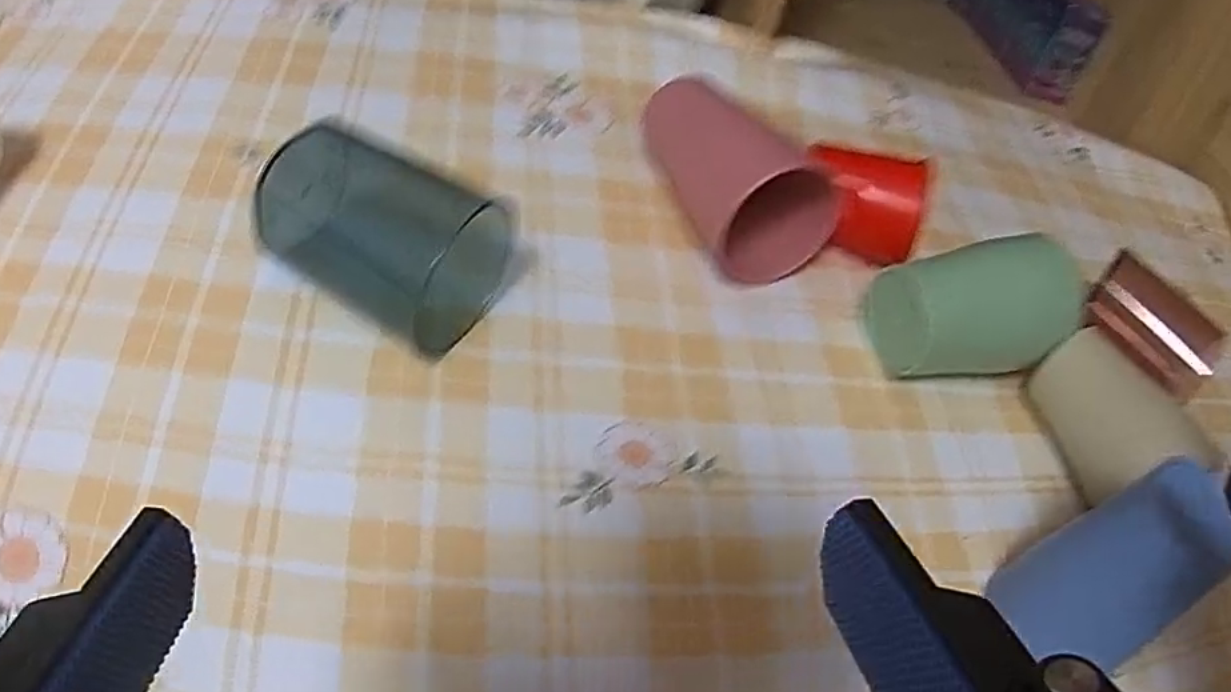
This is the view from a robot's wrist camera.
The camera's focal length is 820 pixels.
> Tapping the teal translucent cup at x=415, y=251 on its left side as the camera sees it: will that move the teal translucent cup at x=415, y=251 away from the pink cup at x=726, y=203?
no
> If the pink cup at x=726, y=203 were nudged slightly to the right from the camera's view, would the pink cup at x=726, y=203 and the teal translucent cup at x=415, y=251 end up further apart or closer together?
further apart
